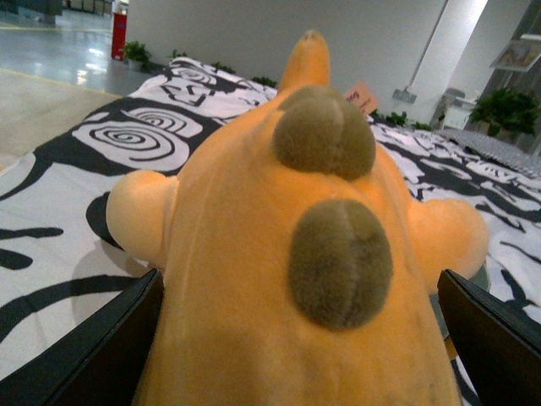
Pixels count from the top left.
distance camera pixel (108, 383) ~0.073 meters
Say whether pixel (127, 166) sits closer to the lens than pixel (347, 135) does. No
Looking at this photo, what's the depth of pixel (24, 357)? ~0.123 meters
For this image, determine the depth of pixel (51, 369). ~0.062 meters
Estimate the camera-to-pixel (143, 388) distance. ~0.081 meters
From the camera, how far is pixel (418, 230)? ~0.148 meters
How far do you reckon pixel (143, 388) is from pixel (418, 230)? ~0.122 meters
